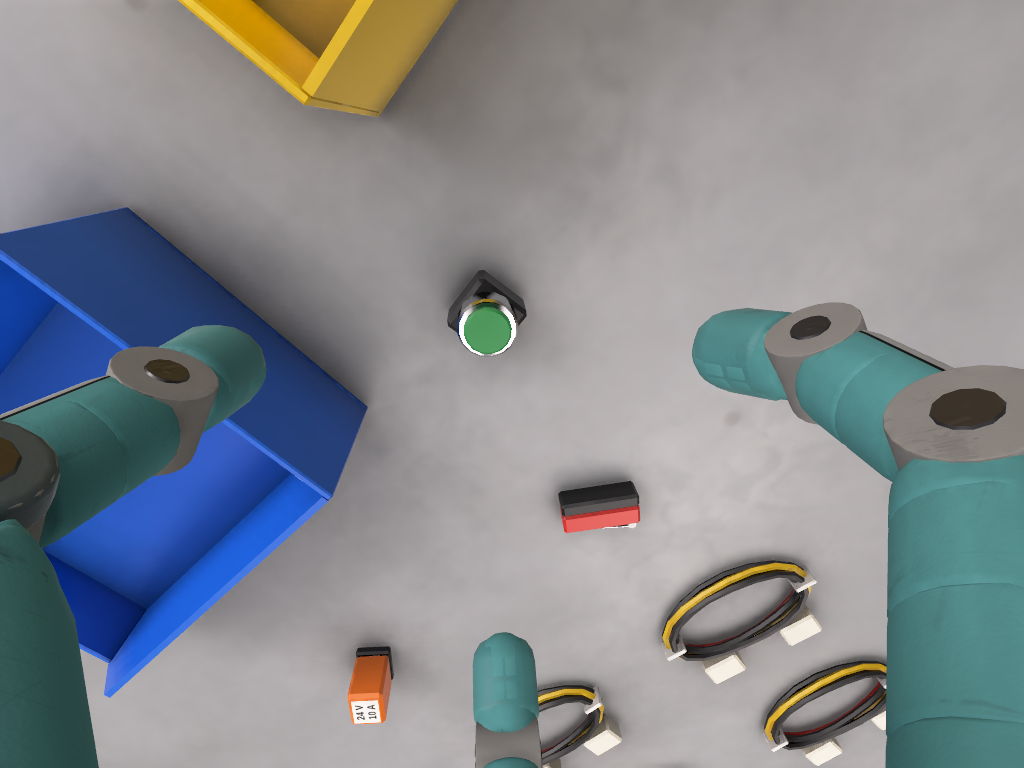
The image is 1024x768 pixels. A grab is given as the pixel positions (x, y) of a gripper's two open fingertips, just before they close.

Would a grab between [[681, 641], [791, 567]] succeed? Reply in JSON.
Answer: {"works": false, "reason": "too_narrow"}

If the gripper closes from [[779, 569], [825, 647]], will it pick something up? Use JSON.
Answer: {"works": false, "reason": "finger_hits_object"}

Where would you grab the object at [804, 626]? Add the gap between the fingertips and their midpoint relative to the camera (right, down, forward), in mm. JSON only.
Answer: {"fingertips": [[721, 567], [751, 657]], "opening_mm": 90, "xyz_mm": [150, 153, 368]}

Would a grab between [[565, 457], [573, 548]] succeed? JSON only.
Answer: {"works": true}

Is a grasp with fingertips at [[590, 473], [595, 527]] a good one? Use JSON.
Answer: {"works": true}

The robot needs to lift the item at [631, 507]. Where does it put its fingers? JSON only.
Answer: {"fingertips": [[525, 505], [666, 498]]}

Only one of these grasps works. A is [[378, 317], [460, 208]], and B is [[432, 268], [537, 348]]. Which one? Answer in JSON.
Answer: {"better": "B", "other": "misses"}

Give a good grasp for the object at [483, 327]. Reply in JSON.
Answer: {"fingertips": [[443, 278], [527, 340]]}

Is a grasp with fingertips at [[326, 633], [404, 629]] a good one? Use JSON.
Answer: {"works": false, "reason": "misses"}

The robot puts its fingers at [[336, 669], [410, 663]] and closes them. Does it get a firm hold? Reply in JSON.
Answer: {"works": true}

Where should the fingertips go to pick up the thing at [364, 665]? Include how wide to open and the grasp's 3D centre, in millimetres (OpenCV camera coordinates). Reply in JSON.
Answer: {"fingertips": [[340, 672], [408, 667]], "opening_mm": 44, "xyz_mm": [-90, 187, 361]}

